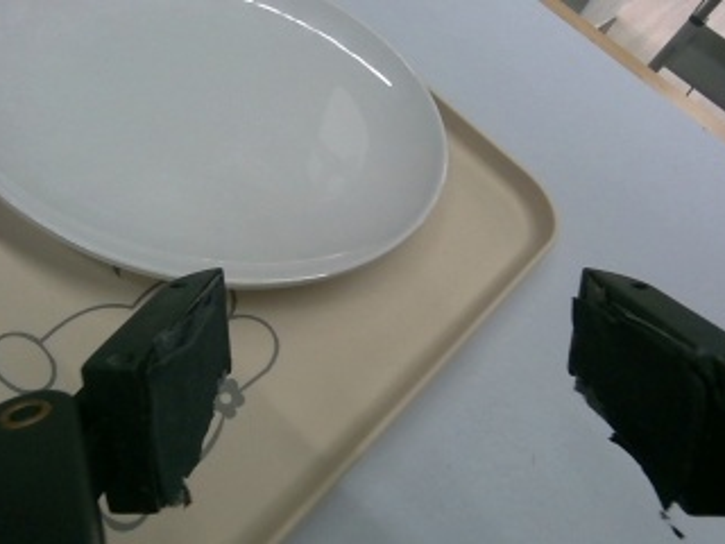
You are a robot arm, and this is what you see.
<question>What distance is there between the surface at (55, 168) and the plate seen at (186, 137) (mm)? No need to be exact.</question>
<answer>53 mm</answer>
<question>Camera distance of the surface at (481, 184) (mm)? No need to be exact.</question>
<answer>258 mm</answer>
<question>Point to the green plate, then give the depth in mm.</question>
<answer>not in view</answer>
